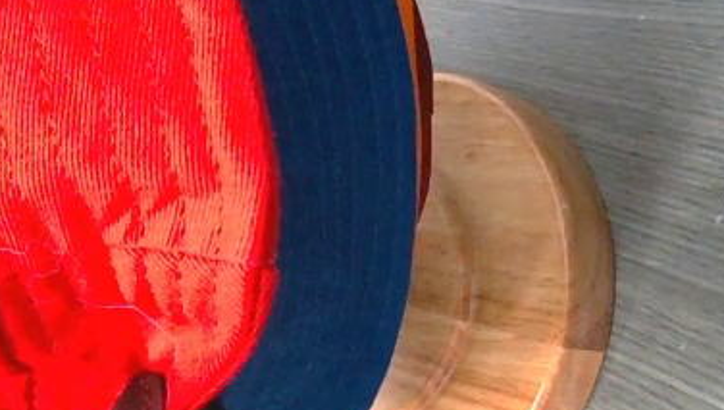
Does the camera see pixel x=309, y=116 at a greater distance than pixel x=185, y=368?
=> yes
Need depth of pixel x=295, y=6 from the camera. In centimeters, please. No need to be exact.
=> roughly 14 cm
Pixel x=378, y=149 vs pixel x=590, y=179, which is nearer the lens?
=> pixel x=378, y=149
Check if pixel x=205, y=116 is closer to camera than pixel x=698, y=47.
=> yes
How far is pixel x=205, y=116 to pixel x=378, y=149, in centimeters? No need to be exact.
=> roughly 4 cm
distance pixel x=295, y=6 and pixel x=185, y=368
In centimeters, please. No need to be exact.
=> roughly 6 cm
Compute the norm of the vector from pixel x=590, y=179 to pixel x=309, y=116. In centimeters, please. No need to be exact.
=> roughly 15 cm
